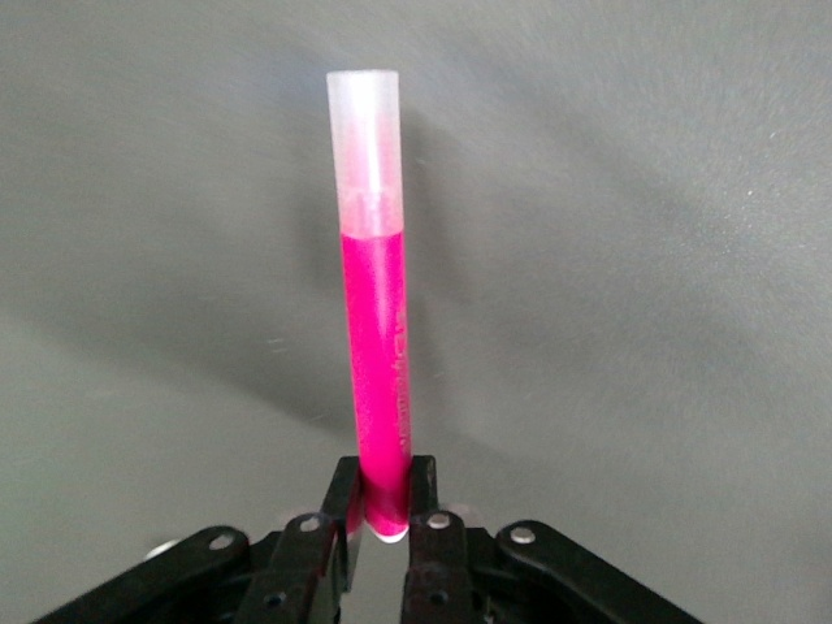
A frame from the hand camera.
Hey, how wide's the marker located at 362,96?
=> Approximately 1.5 cm.
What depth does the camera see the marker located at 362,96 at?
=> Depth: 10.6 cm.
